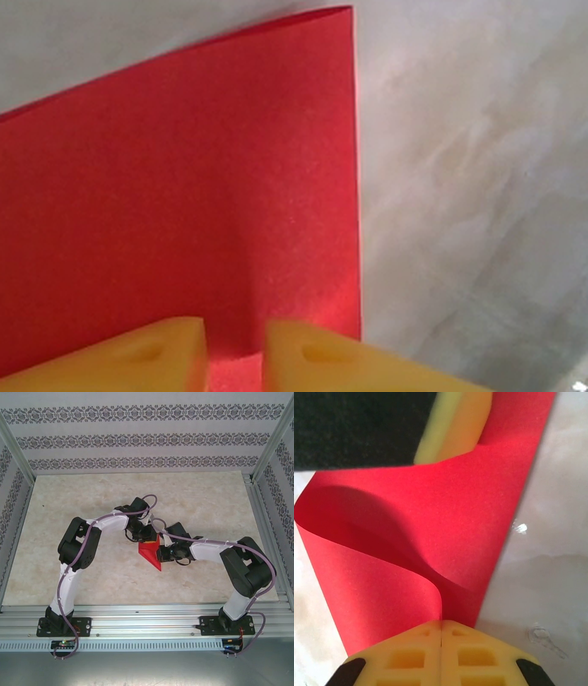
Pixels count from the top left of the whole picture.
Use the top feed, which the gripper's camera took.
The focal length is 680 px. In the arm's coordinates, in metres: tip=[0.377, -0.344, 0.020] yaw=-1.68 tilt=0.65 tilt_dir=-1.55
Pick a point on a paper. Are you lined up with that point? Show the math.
Paper: pixel (68, 199)
Going straight down, the gripper lands at: (222, 340)
Error right in the picture ≈ -0.020 m
Error up in the picture ≈ 0.029 m
Picture right, in the arm's axes = (cos(yaw), sin(yaw)) = (cos(-1.68), sin(-1.68)) = (-0.109, -0.994)
Picture up, in the arm's axes = (-sin(yaw), cos(yaw)) = (0.994, -0.109)
Move = error right * picture right + error up * picture up = -0.020 * (-0.109, -0.994) + 0.029 * (0.994, -0.109) = (0.031, 0.017) m
Goal = tip + move = (0.377, -0.344) + (0.031, 0.017) = (0.408, -0.327) m
Distance to move = sqrt(0.031^2 + 0.017^2) = 0.035 m
Lined up (within 0.02 m)? 0.035 >= 0.02, so no
